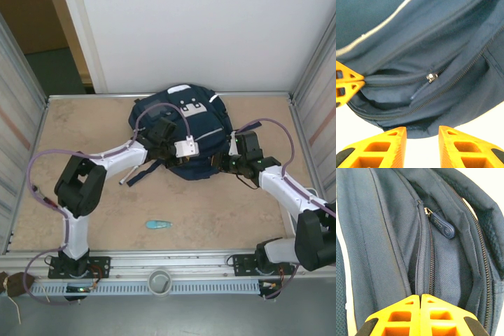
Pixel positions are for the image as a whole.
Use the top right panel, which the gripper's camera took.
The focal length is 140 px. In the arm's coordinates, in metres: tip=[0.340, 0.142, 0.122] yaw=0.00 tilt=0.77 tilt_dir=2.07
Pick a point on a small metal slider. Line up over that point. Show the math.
Small metal slider: pixel (431, 77)
Where the gripper would land: (449, 123)
Error right in the image ≈ -0.013 m
Error up in the image ≈ 0.051 m
Image right, in the arm's axes = (cos(yaw), sin(yaw)) = (cos(0.00), sin(0.00)) = (1.000, 0.000)
Image up, in the arm's axes = (-sin(yaw), cos(yaw)) = (0.000, 1.000)
Move = error right · image right + error up · image up = -0.013 · (1.000, 0.000) + 0.051 · (0.000, 1.000) = (-0.013, 0.051) m
Target = tip + move = (0.340, 0.142) + (-0.013, 0.051) = (0.327, 0.193) m
Length of the move = √((-0.013)² + 0.051²) = 0.053 m
Lined up before the move (within 0.02 m)? 0.053 ≥ 0.02, so no
